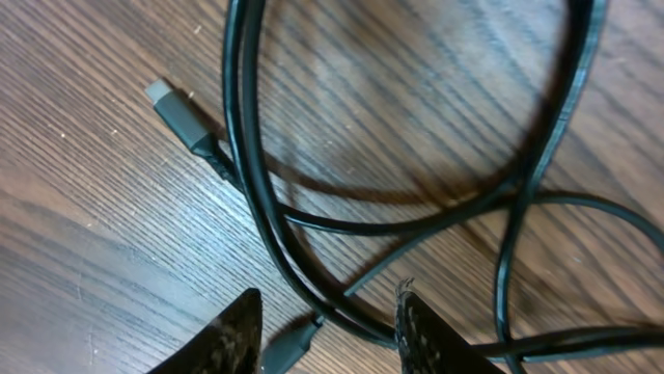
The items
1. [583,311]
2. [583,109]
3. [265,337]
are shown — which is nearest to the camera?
[583,109]

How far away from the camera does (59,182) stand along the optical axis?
0.147 metres

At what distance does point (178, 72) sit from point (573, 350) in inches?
7.48

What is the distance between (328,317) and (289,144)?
0.078m

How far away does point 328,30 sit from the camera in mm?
109

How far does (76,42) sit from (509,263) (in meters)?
0.182

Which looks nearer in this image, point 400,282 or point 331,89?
point 331,89

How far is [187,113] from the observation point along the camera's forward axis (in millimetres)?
120

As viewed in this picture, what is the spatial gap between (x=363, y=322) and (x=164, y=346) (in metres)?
0.110

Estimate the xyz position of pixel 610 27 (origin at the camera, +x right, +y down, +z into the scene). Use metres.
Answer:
(0.081, -0.047, 0.098)

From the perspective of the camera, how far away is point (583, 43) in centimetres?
9.9

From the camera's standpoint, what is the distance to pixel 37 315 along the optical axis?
0.597ft

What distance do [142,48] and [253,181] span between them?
0.202 feet

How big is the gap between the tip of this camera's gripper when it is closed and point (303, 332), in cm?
6.6

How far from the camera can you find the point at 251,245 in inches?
5.71

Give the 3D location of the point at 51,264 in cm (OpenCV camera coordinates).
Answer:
(-14.1, 3.8, 16.7)

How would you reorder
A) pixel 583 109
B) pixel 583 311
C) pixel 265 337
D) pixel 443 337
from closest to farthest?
pixel 443 337
pixel 583 109
pixel 583 311
pixel 265 337

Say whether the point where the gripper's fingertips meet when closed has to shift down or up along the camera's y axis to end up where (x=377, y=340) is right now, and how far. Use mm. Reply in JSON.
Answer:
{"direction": "down", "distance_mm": 35}

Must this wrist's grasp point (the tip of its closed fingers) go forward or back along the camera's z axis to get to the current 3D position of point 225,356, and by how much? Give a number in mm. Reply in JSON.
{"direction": "back", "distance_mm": 30}

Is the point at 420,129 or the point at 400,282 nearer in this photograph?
the point at 420,129

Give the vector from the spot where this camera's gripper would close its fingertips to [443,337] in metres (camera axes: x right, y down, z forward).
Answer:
(0.023, -0.004, -0.028)

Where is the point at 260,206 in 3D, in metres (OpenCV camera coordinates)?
(-0.028, 0.007, 0.131)

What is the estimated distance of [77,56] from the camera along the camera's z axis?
12.5 cm

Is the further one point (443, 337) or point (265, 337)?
point (265, 337)

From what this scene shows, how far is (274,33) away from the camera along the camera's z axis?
0.367 ft

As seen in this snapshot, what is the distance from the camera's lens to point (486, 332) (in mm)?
144

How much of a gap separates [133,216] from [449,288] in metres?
0.140
